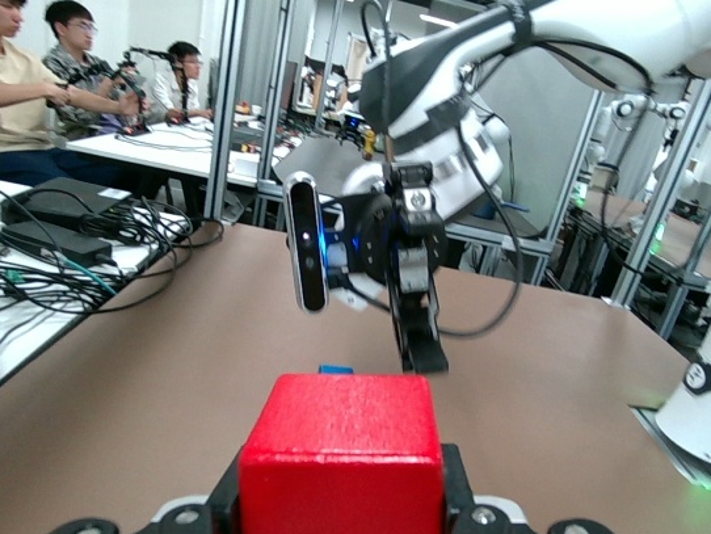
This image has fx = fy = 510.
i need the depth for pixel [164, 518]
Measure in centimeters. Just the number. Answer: 11.4
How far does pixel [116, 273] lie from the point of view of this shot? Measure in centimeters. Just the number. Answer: 102.7
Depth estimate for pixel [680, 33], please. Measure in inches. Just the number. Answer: 18.5
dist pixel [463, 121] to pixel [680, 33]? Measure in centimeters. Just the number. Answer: 22.1
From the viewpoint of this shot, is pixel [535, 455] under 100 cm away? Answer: yes
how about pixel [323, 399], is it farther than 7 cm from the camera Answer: yes
